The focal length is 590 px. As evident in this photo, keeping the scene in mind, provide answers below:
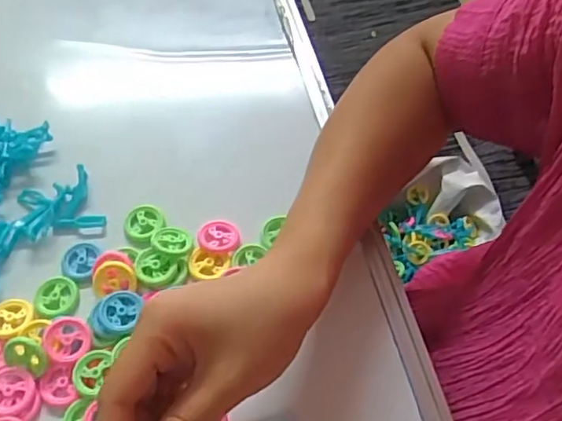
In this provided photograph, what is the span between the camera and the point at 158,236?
41.8cm

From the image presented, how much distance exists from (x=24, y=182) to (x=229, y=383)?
0.890ft

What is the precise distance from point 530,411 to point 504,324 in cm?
5.9

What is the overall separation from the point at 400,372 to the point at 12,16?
1.558 ft

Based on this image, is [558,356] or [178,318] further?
[558,356]

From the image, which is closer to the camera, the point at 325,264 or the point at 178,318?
the point at 178,318

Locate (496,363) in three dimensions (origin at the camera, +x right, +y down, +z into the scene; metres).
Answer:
(0.138, 0.098, 0.381)

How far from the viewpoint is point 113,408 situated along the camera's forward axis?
26.7cm

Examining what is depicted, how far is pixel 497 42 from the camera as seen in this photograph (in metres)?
0.369

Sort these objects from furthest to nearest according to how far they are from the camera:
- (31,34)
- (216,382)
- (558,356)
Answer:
(31,34), (558,356), (216,382)

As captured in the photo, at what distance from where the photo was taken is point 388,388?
40.2cm

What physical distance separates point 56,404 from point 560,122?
344 mm

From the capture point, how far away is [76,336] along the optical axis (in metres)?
0.378

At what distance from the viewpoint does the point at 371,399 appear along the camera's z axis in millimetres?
400

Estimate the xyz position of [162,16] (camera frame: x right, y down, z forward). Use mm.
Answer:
(-113, -185, 560)

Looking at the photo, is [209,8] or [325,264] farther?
[209,8]

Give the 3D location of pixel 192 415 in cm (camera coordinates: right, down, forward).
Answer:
(-4.1, 9.6, 27.5)

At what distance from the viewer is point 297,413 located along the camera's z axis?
0.396 m

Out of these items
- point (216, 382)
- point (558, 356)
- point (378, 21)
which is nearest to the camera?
point (216, 382)

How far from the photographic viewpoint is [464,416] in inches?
15.19

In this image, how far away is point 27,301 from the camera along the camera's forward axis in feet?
1.328

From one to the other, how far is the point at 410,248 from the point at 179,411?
0.538m

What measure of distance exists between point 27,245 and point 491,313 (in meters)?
0.332
